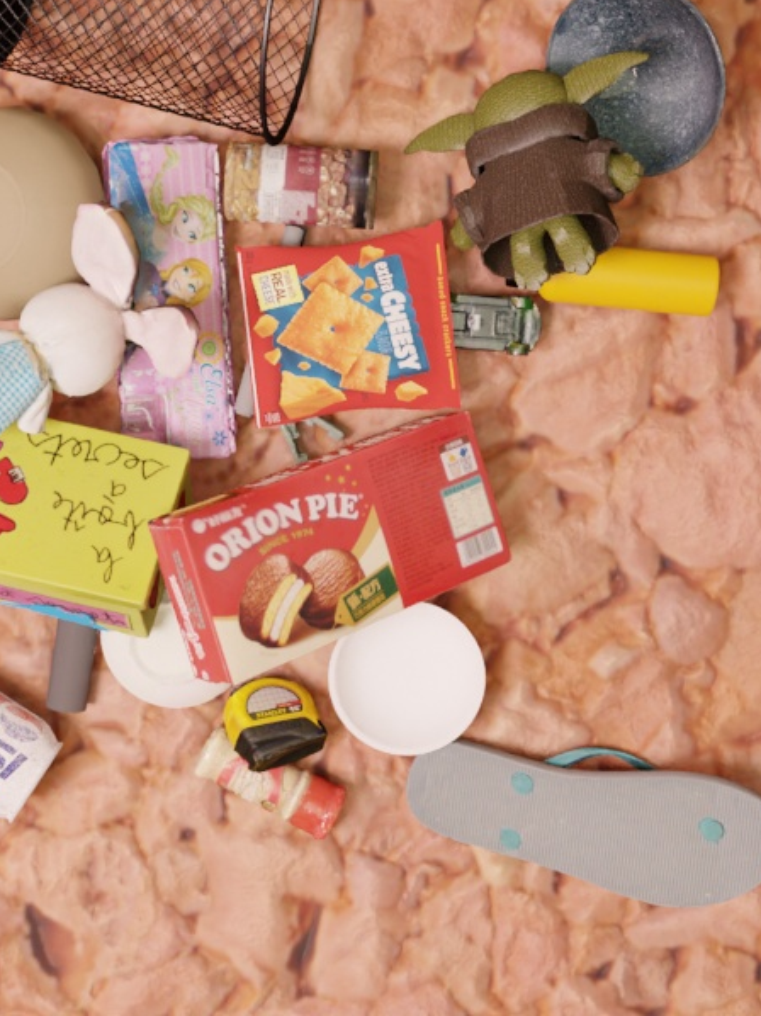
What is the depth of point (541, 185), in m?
1.02
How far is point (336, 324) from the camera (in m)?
1.07
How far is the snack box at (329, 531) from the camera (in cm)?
104.9
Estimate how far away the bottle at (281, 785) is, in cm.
112.7
